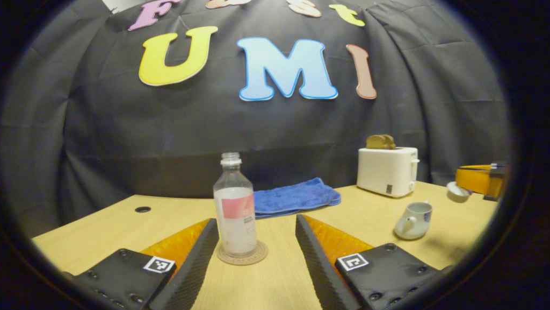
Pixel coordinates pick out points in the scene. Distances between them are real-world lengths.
* **direct distance the spot at (x=246, y=212)–the spot at (x=367, y=78):** 30.2 inches
* **larger camera distance the spot at (x=352, y=176) or the spot at (x=186, y=259):** the spot at (x=352, y=176)
* **the spot at (x=367, y=78) vs the spot at (x=174, y=78) farther:** the spot at (x=367, y=78)
* **proximity winner the spot at (x=370, y=174) vs the spot at (x=246, y=212):** the spot at (x=246, y=212)
* **the spot at (x=312, y=132) camera distance:** 22.8 inches
* **measured distance the spot at (x=174, y=78) to the spot at (x=312, y=132):** 21.3 inches
